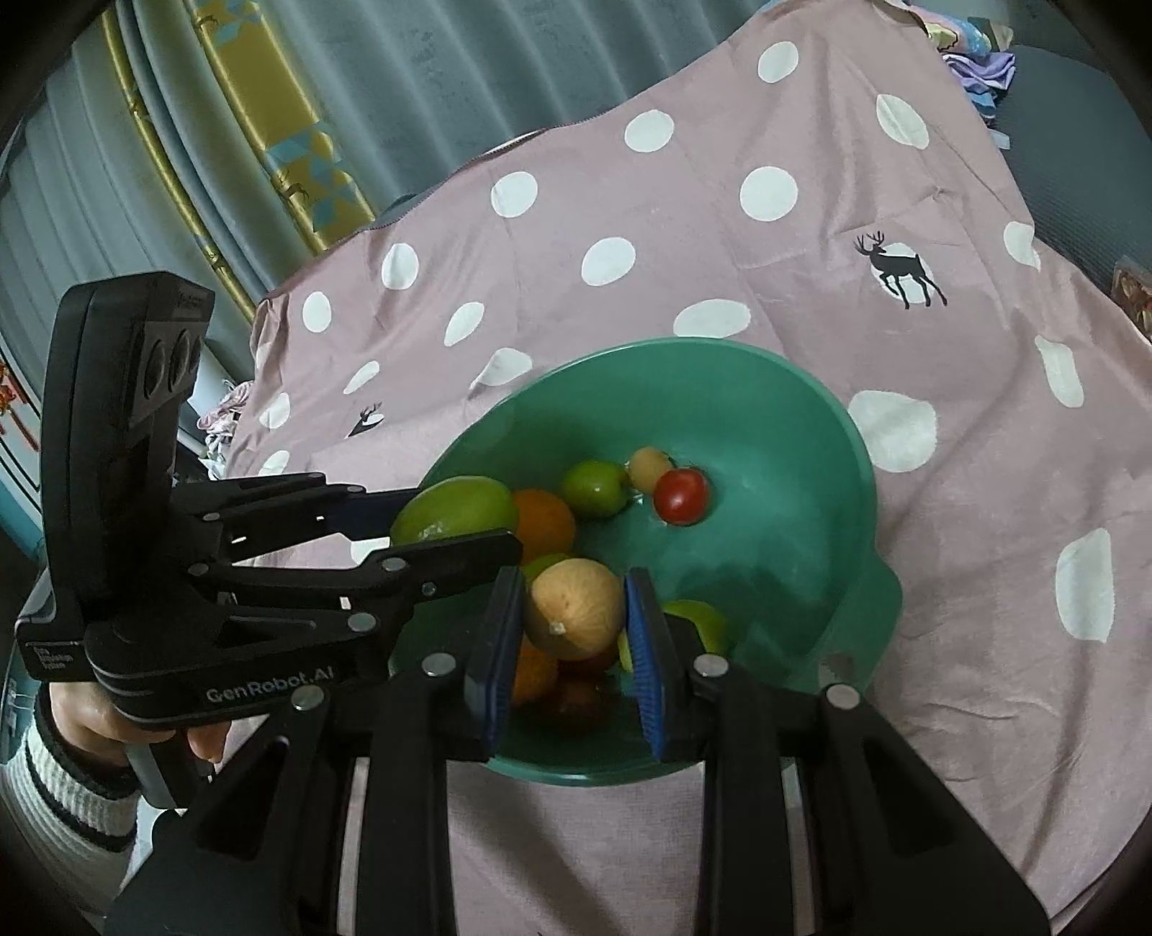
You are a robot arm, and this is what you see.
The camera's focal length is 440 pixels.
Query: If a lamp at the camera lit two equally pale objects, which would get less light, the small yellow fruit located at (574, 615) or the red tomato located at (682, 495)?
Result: the red tomato
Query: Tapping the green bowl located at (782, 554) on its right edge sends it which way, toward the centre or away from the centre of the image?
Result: toward the centre
